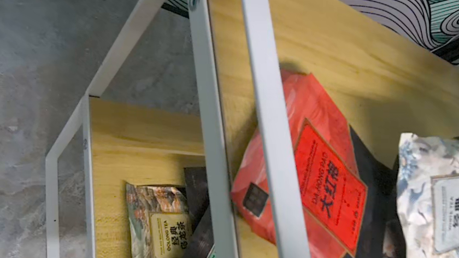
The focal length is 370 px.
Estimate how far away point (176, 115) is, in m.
0.332
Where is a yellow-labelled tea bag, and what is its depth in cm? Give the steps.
Pixel: (167, 235)
Endpoints: (130, 239), (188, 235)
Size in the image = sqrt((188 - 130)^2 + (239 - 235)^2) = 58 px
Actual size: about 4.6 cm
Distance = focal length * actual size / size in the image = 370 * 4.6 / 58 = 29.3 cm
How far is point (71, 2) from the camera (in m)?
0.467
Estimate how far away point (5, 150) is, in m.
0.380
